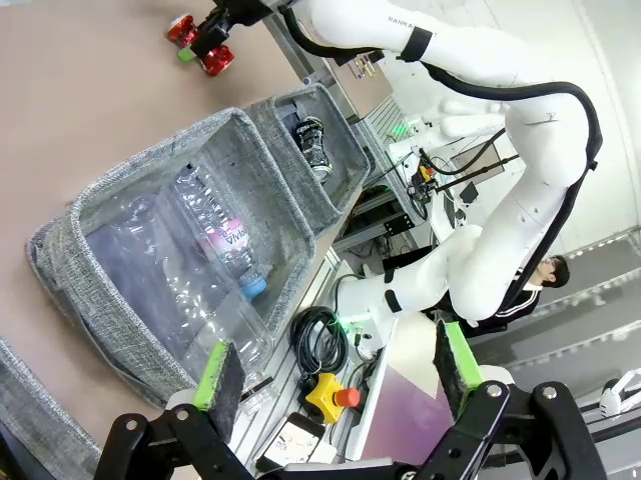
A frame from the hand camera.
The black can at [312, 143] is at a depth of 686 mm.
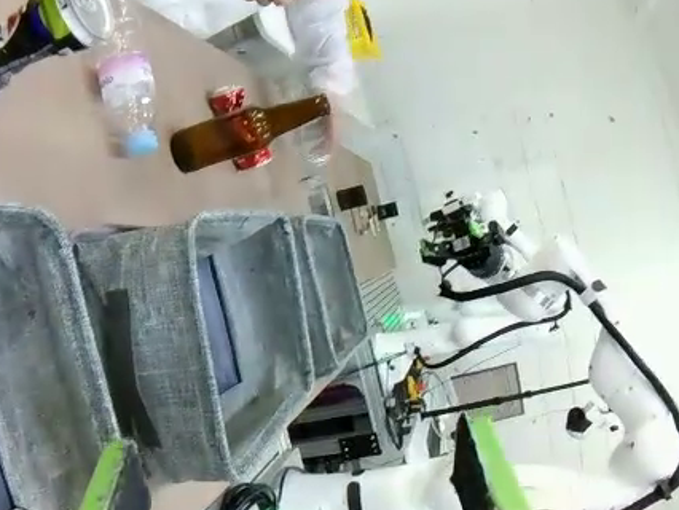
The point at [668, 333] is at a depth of 3147 mm.
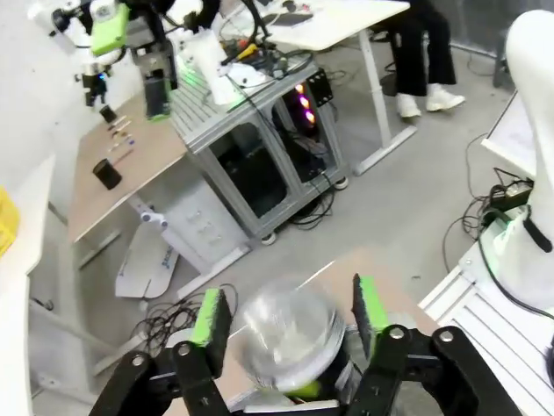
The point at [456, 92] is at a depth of 1831 mm.
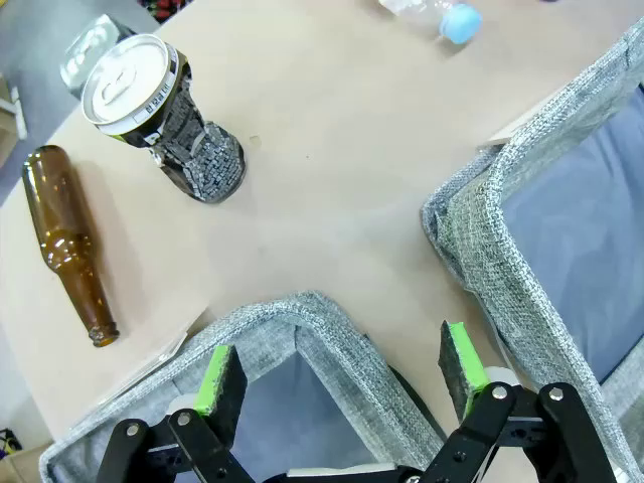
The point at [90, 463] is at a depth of 213 mm.
